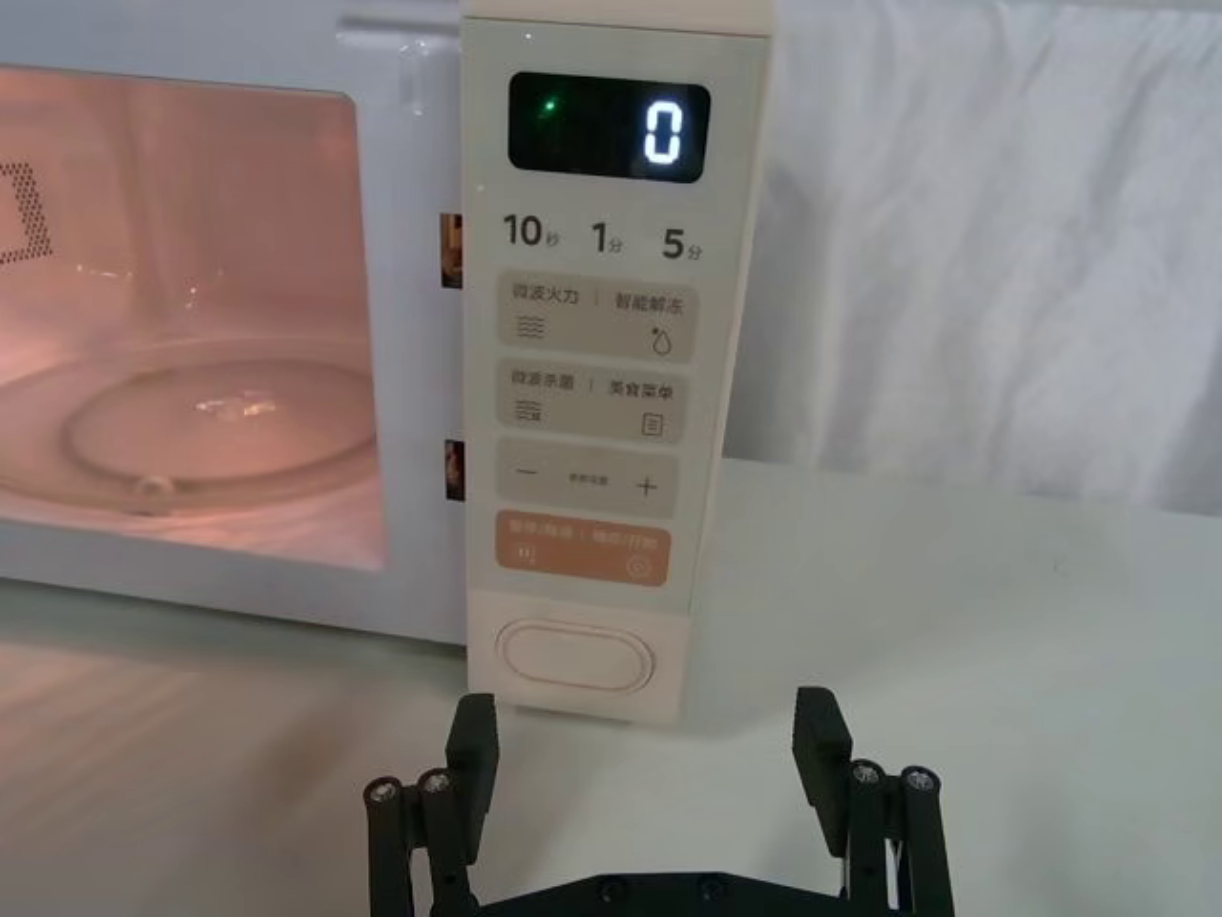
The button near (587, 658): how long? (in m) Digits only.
0.057
